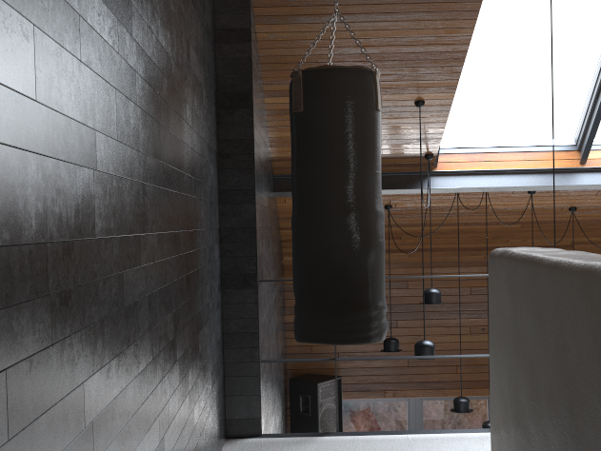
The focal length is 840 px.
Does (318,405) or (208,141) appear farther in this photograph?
(318,405)

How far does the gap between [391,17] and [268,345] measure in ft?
7.61

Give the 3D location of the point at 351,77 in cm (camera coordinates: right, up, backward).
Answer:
(23, 66, -379)

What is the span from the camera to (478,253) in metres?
9.25

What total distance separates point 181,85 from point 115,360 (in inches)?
62.6

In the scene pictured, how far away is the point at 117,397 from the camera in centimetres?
187

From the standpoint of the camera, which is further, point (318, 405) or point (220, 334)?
point (318, 405)

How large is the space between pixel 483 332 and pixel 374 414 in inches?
65.1

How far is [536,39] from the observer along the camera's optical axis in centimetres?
658

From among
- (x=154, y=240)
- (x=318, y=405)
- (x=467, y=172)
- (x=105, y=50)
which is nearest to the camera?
(x=105, y=50)

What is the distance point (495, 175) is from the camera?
734cm

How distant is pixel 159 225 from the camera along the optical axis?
8.41ft

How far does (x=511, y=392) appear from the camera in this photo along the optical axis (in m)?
3.28

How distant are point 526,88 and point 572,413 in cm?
487

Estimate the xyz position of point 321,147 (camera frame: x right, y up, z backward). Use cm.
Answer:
(9, 35, -380)

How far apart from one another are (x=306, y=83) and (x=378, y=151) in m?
0.46

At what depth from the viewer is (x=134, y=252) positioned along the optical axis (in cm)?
213

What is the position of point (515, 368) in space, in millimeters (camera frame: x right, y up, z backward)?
(825, -550, -3216)

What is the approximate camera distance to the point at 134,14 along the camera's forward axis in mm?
2238

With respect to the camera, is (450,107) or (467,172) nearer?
(450,107)

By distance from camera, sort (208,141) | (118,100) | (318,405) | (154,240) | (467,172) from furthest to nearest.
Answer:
(318,405) → (467,172) → (208,141) → (154,240) → (118,100)

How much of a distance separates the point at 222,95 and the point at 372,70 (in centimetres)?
123

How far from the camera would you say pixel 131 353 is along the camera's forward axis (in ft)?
6.74
